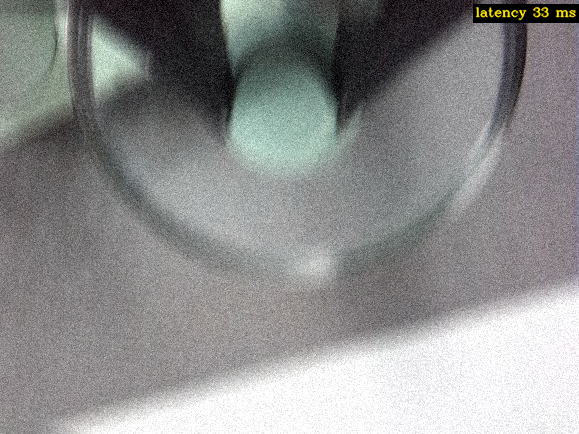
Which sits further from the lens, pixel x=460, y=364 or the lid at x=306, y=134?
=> Pixel x=460, y=364
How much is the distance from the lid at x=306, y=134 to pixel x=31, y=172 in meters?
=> 0.420 m
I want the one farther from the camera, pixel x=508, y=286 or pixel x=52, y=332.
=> Pixel x=52, y=332
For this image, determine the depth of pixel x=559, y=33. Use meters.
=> 0.341 m
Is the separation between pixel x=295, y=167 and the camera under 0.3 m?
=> Yep
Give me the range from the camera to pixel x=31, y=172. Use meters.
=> 0.429 m
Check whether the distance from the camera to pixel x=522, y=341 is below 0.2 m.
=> Nope
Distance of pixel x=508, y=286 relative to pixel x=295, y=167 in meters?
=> 0.423 m
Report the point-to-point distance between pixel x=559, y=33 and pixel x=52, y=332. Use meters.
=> 0.629 m
